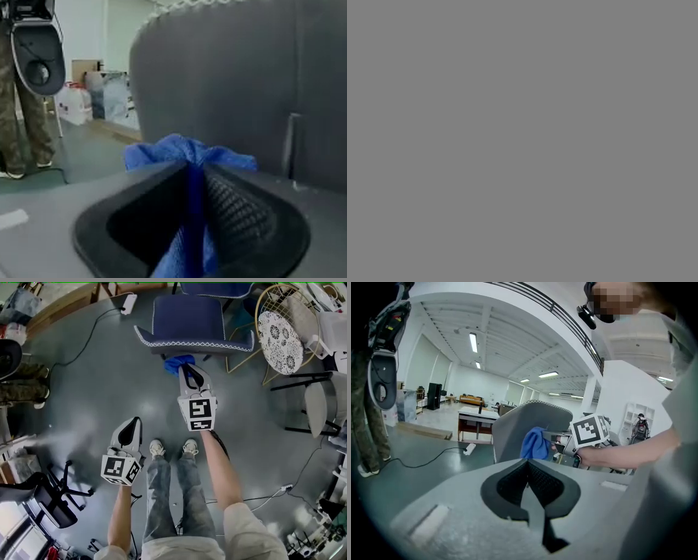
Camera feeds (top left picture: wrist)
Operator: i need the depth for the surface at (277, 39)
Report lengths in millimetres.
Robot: about 90 millimetres
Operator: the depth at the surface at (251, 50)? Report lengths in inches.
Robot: about 4.1 inches
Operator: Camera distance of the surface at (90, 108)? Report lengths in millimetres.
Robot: about 2747 millimetres
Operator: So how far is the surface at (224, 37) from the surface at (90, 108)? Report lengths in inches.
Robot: about 116.7 inches
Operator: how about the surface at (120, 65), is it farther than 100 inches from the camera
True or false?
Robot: true
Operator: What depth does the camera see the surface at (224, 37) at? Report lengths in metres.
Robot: about 0.107 metres
